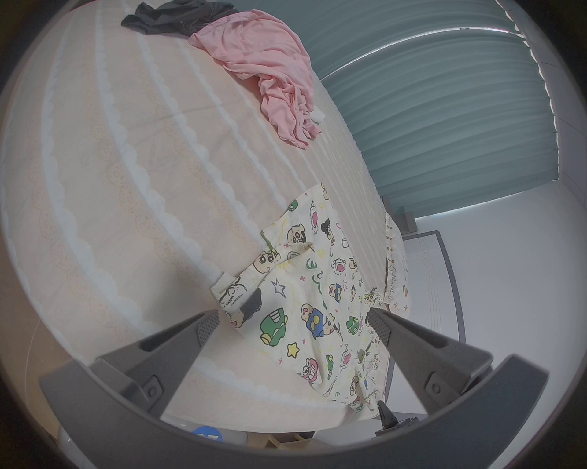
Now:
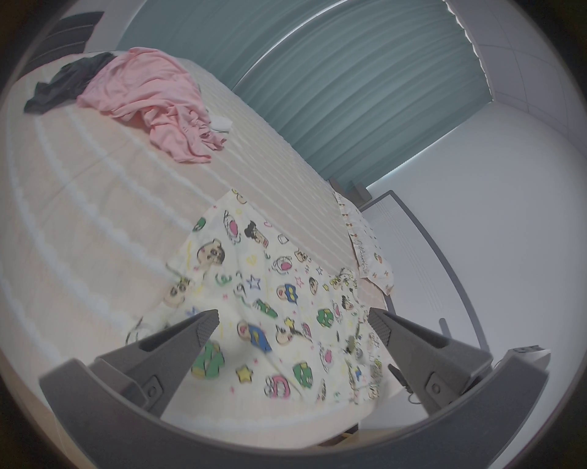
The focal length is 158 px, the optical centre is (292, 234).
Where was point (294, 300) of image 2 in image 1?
[338, 301]
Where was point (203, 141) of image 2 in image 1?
[302, 127]
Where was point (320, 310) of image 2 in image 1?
[351, 316]
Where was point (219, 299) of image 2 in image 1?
[296, 278]
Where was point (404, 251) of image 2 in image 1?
[429, 294]
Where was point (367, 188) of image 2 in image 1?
[415, 219]
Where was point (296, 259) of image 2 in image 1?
[348, 265]
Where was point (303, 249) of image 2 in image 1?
[355, 258]
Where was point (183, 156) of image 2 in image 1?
[287, 136]
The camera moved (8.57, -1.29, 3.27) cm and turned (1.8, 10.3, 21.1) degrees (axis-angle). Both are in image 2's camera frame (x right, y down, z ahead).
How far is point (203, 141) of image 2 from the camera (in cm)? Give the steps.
In image 1: (302, 127)
Lens distortion: too large to triangulate
Estimated depth: about 34.3 cm
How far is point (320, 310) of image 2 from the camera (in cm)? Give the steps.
In image 1: (351, 316)
Lens distortion: too large to triangulate
Estimated depth: about 35.1 cm
